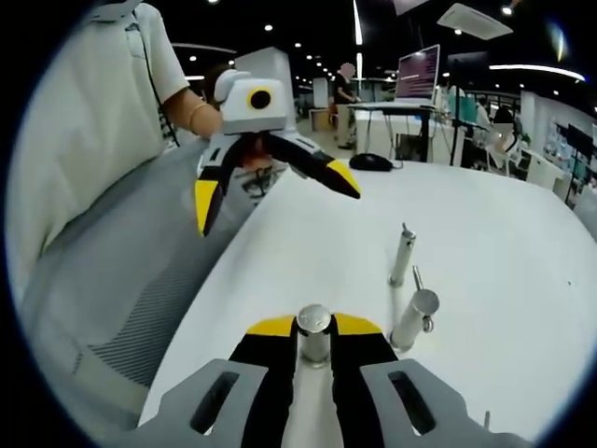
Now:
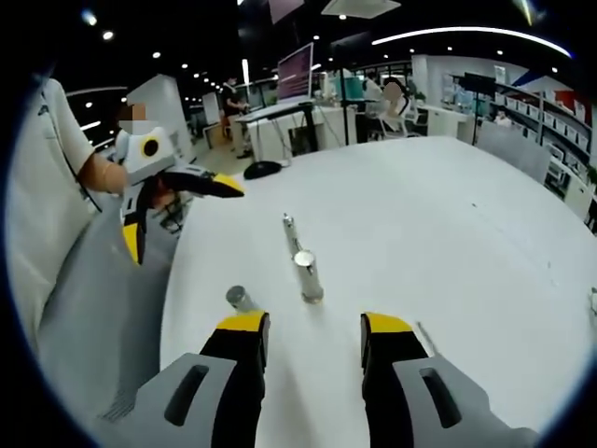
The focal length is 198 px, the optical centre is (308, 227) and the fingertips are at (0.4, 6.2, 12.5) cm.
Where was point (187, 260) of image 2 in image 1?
[259, 230]
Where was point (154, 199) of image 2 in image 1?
[245, 158]
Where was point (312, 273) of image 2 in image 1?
[429, 328]
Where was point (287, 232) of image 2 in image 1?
[401, 250]
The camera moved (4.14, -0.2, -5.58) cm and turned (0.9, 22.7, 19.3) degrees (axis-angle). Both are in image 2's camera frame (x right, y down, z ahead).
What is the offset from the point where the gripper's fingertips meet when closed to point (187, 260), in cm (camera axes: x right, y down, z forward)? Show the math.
In image 1: (259, 230)
Lens distortion: too large to triangulate
Estimated depth ~ 28.8 cm
Right of the camera ~ -20.7 cm
Down from the camera ~ 5.6 cm
Offset = (right, down, depth) - fingertips = (-20.7, 5.6, 28.8) - (0.4, 6.2, 12.5) = (-21.1, -0.6, 16.3) cm
If I closed now, would that point be between the fingertips? no
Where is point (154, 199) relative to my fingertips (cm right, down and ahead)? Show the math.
In image 1: (245, 158)
Lens distortion: too large to triangulate
Estimated depth ~ 21.6 cm
Right of the camera ~ -21.9 cm
Down from the camera ~ -4.0 cm
Offset = (right, down, depth) - fingertips = (-21.9, -4.0, 21.6) - (0.4, 6.2, 12.5) = (-22.3, -10.2, 9.1) cm
If I closed now, would that point be between the fingertips? no
